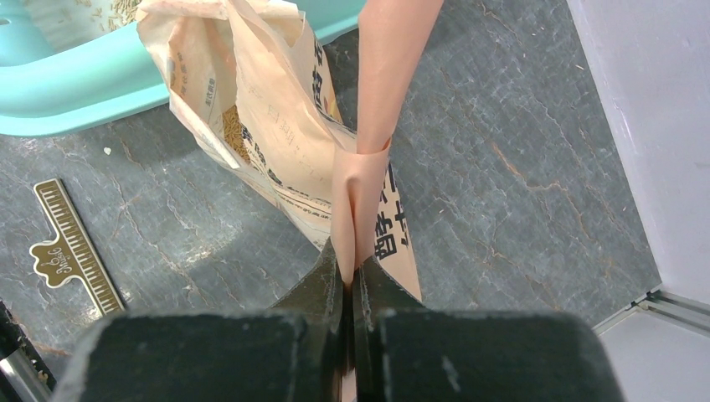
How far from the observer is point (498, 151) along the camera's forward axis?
0.44m

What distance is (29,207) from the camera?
1.128 ft

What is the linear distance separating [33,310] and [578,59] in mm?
675

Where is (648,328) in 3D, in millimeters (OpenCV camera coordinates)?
(429, 184, 519)

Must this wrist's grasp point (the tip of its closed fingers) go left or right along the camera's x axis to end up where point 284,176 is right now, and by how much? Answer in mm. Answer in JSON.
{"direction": "left", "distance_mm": 28}

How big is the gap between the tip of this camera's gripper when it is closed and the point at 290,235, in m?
0.26

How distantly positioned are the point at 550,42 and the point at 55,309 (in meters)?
0.63

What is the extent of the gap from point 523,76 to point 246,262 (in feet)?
1.30

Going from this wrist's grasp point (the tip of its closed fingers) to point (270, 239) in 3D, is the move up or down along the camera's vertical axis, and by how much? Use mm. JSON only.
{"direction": "down", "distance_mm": 23}

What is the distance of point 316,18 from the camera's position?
28.7 centimetres

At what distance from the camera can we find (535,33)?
441 millimetres

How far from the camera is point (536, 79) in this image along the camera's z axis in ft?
1.46

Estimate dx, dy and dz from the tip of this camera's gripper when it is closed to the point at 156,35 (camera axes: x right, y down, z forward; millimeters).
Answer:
(-110, -113, 55)

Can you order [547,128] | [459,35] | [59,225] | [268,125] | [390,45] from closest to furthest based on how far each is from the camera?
[390,45], [268,125], [59,225], [459,35], [547,128]

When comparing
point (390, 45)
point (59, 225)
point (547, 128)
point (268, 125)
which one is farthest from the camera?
point (547, 128)

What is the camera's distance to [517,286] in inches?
18.18

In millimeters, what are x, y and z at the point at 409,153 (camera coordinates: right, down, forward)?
(65, -56, 419)

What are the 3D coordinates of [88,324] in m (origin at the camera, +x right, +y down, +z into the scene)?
(-0.269, 0.124, 0.362)

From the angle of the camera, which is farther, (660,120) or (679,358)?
(679,358)

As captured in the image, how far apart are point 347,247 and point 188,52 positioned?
178 mm

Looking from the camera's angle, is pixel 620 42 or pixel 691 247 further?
pixel 691 247

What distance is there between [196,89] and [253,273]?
22.9 centimetres

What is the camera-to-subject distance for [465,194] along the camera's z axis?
0.44 m

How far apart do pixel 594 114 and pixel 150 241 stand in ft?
1.82

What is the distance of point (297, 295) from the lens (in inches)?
3.43

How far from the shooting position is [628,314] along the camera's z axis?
0.53 metres

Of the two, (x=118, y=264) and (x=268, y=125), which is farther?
(x=118, y=264)
